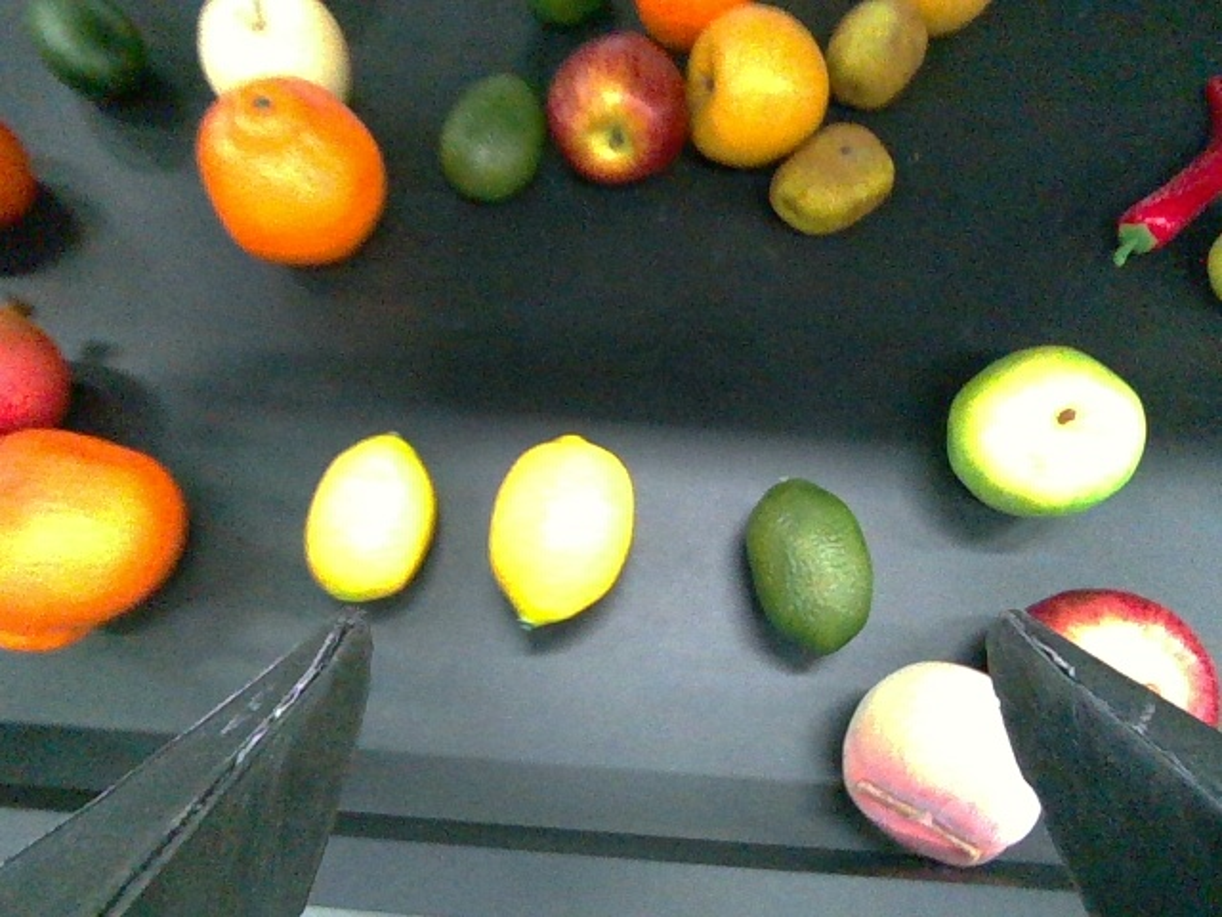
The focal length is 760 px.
Q: Based on the image, is the lemon @ (562, 507) more than 30 mm across?
A: Yes.
Q: In terms of width, is the red apple @ (617, 100) larger than 35 mm?
A: Yes.
Q: Judging by the image, which way, down or up, should the lemon @ (562, 507) go to reach the red apple @ (617, 100)?
A: Up.
